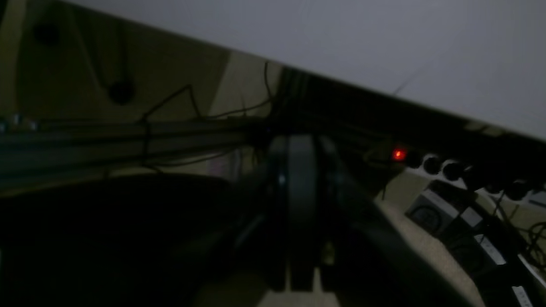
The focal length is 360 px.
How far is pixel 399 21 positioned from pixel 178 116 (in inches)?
41.06

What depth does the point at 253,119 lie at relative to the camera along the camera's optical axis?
781mm

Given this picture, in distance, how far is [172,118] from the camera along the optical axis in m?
1.149

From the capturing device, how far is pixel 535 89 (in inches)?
5.14

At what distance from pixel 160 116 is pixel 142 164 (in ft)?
2.181

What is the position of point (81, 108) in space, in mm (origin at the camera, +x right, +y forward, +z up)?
(-644, 1287, 148)

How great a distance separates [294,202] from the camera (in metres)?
0.095

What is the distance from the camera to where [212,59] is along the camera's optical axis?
1065mm

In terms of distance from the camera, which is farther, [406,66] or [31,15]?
[31,15]

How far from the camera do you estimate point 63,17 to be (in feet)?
4.062

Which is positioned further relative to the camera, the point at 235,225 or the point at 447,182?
the point at 447,182

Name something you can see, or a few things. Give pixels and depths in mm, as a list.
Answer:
- table (399, 1): 153 mm
- red light (399, 153): 776 mm

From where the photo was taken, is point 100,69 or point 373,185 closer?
point 373,185

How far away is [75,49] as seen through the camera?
127.0 centimetres

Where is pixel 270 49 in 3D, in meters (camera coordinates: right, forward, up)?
(-0.001, 0.186, 0.052)

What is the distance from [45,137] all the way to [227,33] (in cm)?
33.3

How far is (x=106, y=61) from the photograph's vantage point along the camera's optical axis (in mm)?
1200

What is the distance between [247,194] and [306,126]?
2.613ft
